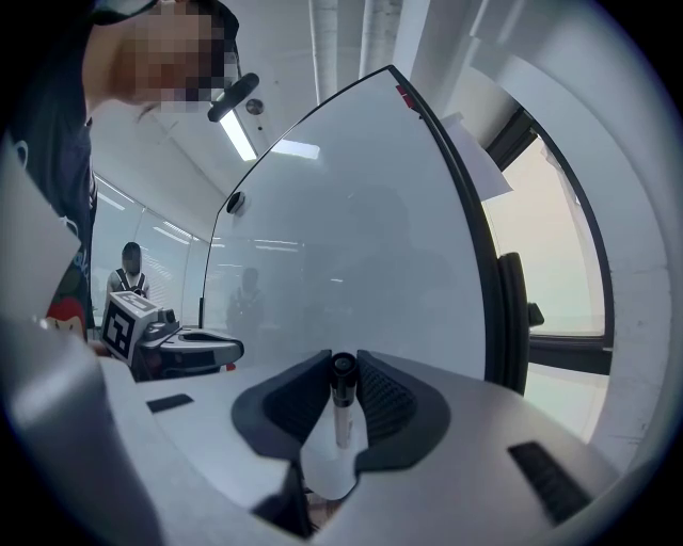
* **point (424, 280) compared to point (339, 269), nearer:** point (424, 280)
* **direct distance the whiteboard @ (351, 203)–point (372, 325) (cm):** 18
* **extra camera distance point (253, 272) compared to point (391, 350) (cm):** 23
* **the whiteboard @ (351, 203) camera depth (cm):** 24
